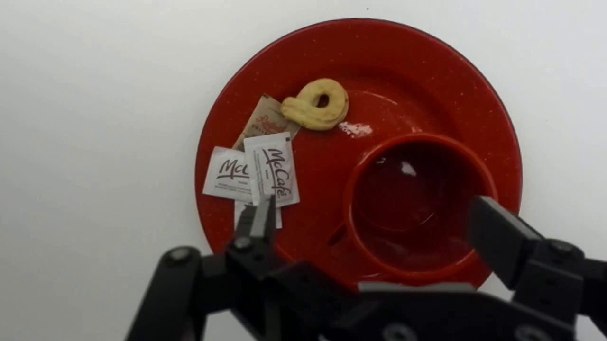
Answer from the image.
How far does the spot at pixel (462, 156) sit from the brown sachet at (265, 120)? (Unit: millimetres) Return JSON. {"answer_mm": 157}
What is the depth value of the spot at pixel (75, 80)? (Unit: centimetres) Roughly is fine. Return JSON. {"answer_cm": 33}
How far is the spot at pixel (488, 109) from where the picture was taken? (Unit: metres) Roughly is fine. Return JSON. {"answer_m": 0.26}
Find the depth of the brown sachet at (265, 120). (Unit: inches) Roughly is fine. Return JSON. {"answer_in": 12}
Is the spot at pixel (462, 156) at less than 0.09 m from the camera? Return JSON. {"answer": false}
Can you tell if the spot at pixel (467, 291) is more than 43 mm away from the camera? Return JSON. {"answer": true}
